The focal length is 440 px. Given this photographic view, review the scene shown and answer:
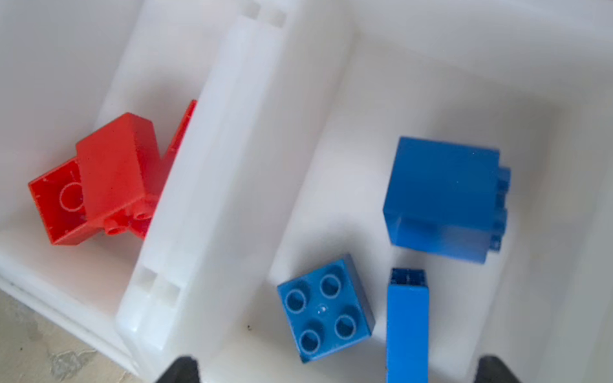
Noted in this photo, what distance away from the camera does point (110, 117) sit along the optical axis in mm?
244

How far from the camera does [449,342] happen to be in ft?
0.64

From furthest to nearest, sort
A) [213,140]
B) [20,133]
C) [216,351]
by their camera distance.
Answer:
1. [20,133]
2. [216,351]
3. [213,140]

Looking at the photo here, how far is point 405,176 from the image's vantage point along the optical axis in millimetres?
170

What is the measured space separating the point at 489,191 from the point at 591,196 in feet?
0.13

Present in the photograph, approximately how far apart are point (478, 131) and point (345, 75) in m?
0.07

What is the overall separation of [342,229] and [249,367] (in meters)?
0.07

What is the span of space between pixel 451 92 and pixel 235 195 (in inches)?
4.32

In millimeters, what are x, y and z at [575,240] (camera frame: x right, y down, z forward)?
(77, 13, 122)

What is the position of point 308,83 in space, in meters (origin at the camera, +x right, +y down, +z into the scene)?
(0.001, -0.040, 0.168)

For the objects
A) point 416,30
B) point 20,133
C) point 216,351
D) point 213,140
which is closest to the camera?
point 213,140

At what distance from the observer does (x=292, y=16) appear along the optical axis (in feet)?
0.45

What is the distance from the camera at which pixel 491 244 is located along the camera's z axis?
0.16 meters

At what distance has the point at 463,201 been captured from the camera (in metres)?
0.16

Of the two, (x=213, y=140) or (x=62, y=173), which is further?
(x=62, y=173)

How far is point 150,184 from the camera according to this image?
20.3 centimetres

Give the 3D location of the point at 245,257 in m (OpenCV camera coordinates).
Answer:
(-0.023, 0.023, 0.179)

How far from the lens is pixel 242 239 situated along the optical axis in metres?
0.17

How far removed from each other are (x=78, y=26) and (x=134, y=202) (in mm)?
91

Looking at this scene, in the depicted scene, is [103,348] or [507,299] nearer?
[507,299]

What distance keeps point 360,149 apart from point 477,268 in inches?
2.83

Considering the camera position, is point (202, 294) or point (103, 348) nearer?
point (202, 294)

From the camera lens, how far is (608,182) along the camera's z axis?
11.3 cm
